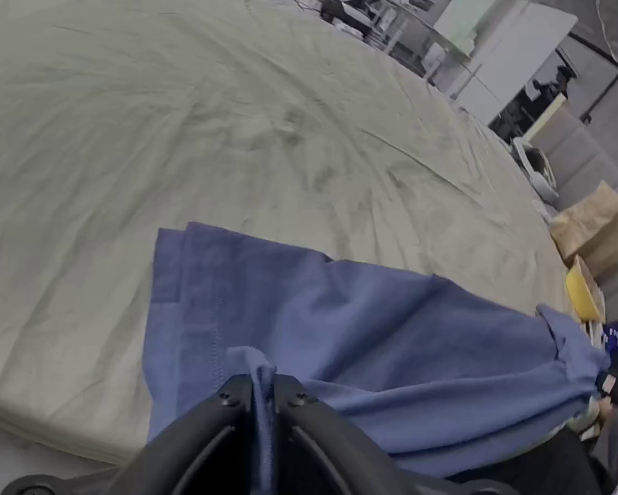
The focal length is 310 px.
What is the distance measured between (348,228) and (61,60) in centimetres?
32.4

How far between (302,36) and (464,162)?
0.419m

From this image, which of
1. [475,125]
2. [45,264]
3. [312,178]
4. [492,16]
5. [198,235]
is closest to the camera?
[45,264]

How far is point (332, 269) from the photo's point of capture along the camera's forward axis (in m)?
0.196

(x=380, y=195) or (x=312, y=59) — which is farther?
(x=312, y=59)

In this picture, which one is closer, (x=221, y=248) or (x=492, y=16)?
(x=221, y=248)

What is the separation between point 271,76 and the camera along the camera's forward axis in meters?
0.353

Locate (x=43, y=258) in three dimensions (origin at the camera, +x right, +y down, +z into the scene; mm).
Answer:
(-134, 6, 119)

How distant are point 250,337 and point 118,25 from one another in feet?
1.360

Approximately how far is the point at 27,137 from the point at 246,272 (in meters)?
0.186

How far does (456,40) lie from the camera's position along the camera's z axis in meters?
3.091

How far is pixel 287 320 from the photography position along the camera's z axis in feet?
0.545

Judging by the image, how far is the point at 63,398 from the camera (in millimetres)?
92

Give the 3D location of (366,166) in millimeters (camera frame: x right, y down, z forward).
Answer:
(63, -87, 327)

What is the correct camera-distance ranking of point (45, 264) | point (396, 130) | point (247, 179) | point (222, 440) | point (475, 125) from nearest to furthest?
1. point (222, 440)
2. point (45, 264)
3. point (247, 179)
4. point (396, 130)
5. point (475, 125)

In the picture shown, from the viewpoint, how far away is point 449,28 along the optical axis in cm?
323.6

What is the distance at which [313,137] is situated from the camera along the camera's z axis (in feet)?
1.002

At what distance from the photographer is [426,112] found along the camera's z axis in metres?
0.644

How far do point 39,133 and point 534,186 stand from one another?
129.7 cm

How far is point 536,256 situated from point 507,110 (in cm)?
286.8

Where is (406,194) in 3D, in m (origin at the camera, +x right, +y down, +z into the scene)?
(0.112, -0.060, 0.342)

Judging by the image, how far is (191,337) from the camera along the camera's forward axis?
13.7 cm

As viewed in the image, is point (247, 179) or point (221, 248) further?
point (247, 179)
